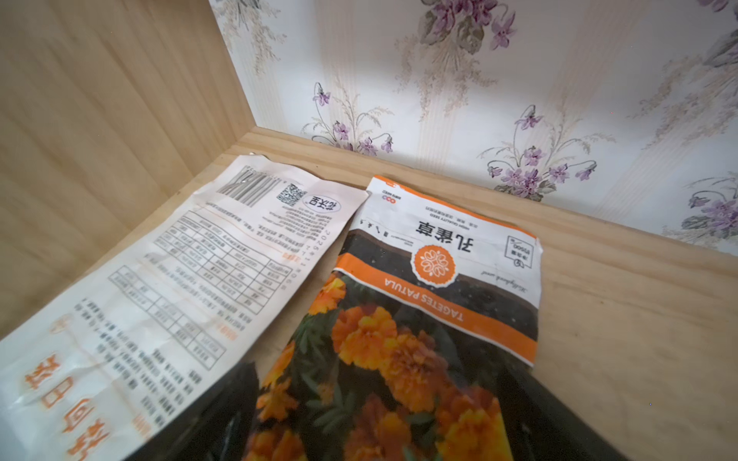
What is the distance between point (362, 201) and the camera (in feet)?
0.54

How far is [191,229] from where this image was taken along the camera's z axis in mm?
160

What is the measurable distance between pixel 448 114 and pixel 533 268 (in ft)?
0.69

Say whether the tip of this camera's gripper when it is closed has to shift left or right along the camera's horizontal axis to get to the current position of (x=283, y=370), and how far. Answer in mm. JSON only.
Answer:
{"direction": "left", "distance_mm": 38}

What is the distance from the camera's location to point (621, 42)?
215 mm

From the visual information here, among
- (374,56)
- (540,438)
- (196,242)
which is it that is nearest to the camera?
(540,438)

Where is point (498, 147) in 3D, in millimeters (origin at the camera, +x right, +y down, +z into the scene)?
(151, -90, 307)

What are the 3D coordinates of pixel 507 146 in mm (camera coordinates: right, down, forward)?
(160, -90, 304)

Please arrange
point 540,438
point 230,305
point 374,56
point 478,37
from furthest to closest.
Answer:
point 374,56 > point 478,37 > point 230,305 > point 540,438

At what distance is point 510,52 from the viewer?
0.24m

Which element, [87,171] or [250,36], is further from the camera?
[250,36]

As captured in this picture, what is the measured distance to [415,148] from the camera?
33.5cm

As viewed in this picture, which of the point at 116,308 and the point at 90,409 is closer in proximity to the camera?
the point at 90,409

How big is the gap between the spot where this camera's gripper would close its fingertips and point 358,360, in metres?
0.02

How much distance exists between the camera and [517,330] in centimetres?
12.1

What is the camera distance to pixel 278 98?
0.33 metres

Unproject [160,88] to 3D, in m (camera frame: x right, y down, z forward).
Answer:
(-0.128, -0.080, 0.157)

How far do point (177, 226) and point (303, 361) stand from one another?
0.392ft

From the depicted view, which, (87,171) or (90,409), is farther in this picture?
(87,171)

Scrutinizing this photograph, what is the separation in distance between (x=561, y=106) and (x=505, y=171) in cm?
8.4

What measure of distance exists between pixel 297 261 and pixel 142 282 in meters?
0.09

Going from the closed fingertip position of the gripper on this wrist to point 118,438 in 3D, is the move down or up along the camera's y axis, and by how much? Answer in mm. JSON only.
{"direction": "down", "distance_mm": 23}

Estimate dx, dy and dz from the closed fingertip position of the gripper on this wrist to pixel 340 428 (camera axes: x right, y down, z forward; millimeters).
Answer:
(-12, 20, 2)

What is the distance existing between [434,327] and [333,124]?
0.29 meters

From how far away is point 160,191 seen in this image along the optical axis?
174 millimetres

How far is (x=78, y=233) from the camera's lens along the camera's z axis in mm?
141

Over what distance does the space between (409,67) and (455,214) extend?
0.18 meters
